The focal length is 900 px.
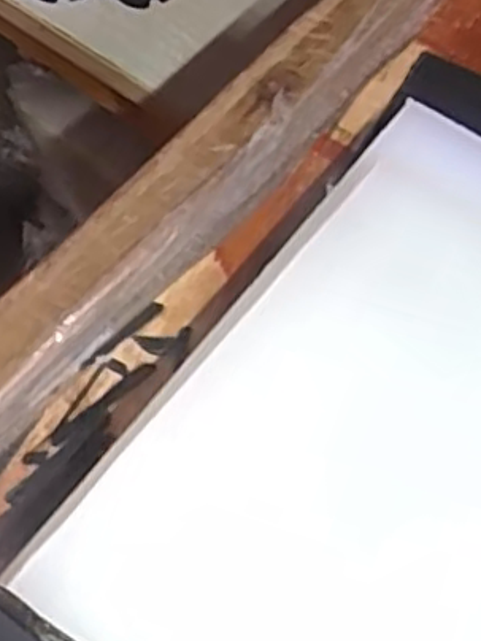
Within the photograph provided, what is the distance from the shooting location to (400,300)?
1.144 ft

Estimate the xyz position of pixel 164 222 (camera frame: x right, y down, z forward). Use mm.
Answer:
(-31, -40, 364)

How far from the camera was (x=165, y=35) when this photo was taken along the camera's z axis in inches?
27.48

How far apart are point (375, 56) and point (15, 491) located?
26.8 centimetres

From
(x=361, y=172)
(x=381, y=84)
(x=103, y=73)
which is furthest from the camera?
(x=103, y=73)

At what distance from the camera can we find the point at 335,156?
42.2 centimetres

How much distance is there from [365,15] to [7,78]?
3.120ft

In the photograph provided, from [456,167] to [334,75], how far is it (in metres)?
0.080

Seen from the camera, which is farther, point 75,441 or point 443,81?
point 443,81

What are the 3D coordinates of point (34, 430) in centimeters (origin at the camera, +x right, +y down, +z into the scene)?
(-7.8, 4.1, 34.2)

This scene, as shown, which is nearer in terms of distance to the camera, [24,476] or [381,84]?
[24,476]

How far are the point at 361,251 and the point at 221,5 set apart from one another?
453mm

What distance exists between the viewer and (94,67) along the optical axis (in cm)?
68.6

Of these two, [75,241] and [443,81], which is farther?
[443,81]

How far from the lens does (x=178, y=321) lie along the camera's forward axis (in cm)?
37.1

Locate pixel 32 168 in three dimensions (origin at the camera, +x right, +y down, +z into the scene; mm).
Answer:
(-300, -218, 1271)

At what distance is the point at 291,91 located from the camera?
0.403 m

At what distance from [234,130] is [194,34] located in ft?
1.154

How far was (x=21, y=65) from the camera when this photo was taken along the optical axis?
1.247 meters

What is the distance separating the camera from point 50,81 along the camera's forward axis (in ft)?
3.912

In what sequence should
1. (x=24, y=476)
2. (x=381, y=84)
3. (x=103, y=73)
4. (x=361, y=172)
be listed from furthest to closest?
1. (x=103, y=73)
2. (x=381, y=84)
3. (x=361, y=172)
4. (x=24, y=476)

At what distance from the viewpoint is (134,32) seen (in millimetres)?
692

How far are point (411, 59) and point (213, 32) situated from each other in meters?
0.292
